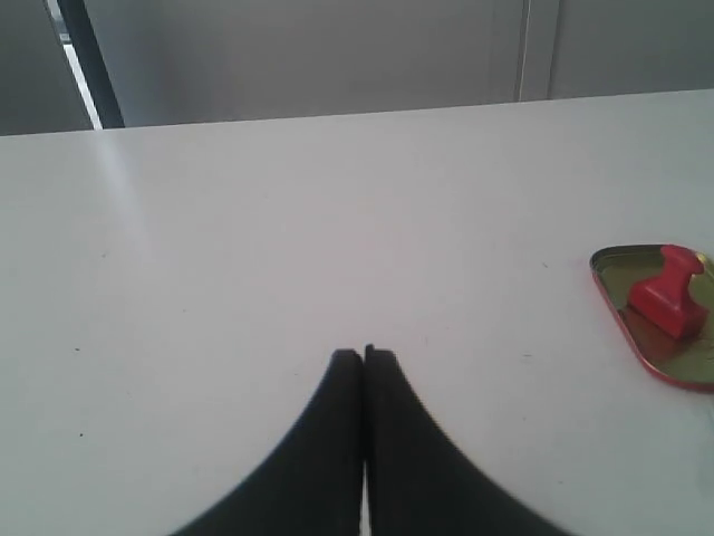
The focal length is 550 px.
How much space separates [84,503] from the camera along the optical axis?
281mm

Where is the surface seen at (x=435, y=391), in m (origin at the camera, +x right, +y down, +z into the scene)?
(0.048, 0.088, 0.326)

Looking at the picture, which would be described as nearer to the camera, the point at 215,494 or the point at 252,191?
the point at 215,494

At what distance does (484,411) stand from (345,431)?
0.249 m

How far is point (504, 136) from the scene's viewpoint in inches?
25.54

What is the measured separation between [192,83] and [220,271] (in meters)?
0.607

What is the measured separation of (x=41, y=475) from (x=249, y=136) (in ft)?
1.602

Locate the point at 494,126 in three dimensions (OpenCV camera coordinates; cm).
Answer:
(17.2, -14.3, 68.0)

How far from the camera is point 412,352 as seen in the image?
35.4 centimetres

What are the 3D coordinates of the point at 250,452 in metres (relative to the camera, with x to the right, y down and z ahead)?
(-0.057, 0.114, 0.299)

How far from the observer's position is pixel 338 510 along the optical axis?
63mm

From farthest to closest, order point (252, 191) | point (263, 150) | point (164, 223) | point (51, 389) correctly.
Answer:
point (263, 150) → point (252, 191) → point (164, 223) → point (51, 389)

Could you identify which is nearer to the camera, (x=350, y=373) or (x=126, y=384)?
(x=350, y=373)

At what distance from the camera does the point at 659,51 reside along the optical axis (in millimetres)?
902

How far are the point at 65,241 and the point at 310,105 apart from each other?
21.66 inches

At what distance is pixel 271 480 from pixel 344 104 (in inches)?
36.70

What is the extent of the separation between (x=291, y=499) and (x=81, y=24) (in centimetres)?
98.4

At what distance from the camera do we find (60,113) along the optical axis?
0.954 metres

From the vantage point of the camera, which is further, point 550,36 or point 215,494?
point 550,36

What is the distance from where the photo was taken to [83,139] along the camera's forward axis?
2.418 feet

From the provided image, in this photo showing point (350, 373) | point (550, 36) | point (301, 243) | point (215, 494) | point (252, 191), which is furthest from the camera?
point (550, 36)

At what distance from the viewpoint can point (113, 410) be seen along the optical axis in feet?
1.086

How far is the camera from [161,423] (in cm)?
32.0
